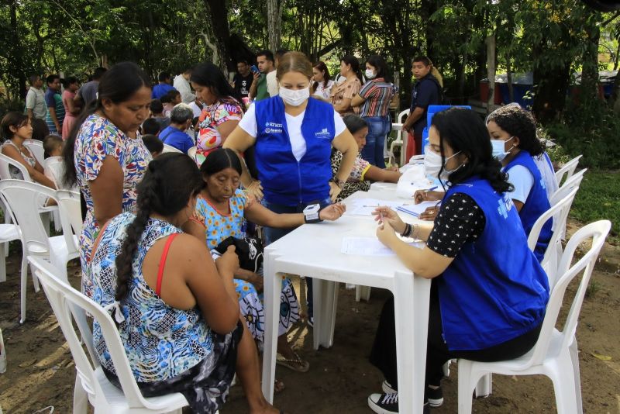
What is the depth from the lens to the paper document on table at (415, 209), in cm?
287.7
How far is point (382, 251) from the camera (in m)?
2.24
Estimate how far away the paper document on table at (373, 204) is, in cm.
294.9
